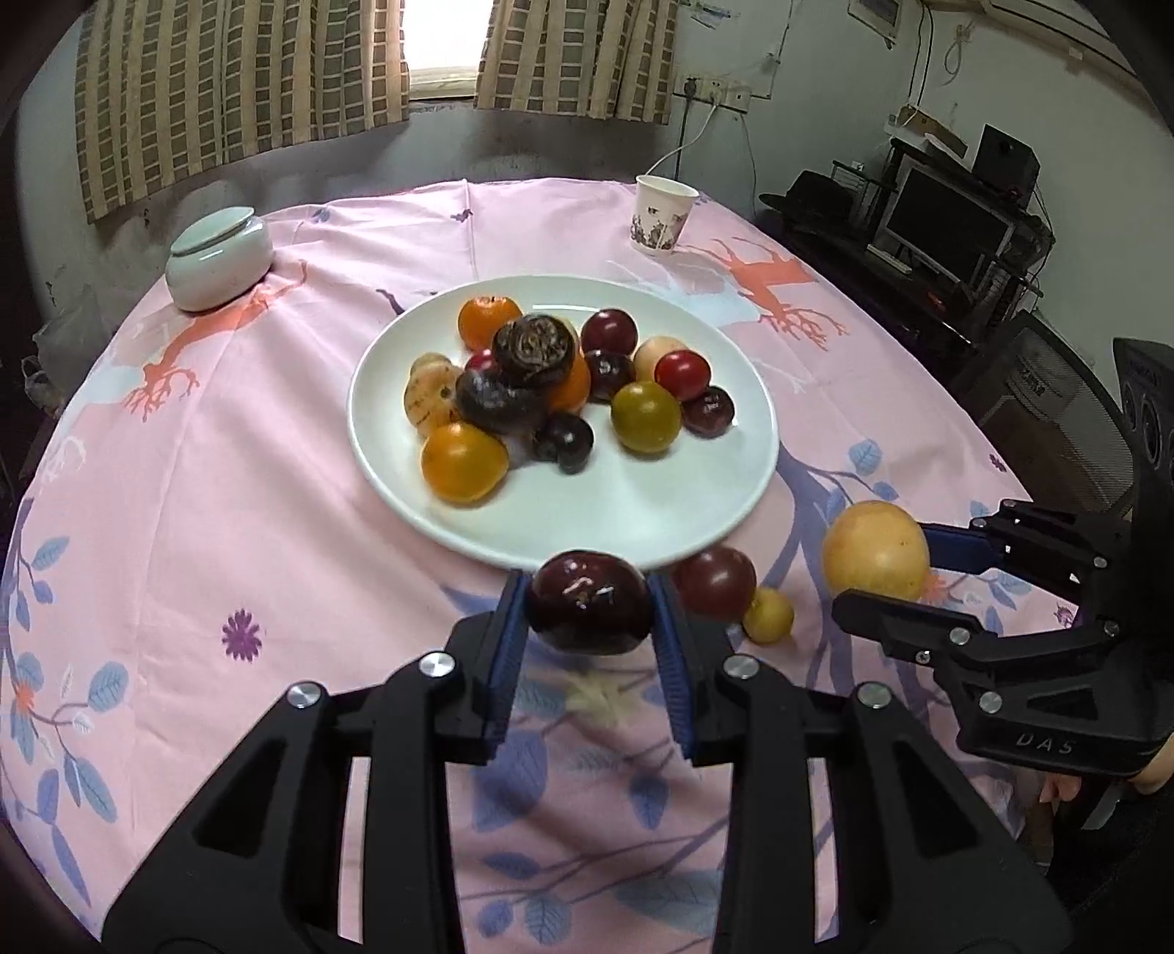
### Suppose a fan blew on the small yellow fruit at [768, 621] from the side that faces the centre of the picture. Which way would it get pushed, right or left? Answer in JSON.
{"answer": "right"}

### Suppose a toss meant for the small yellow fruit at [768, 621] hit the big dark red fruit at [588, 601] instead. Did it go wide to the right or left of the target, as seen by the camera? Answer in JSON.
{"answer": "left"}

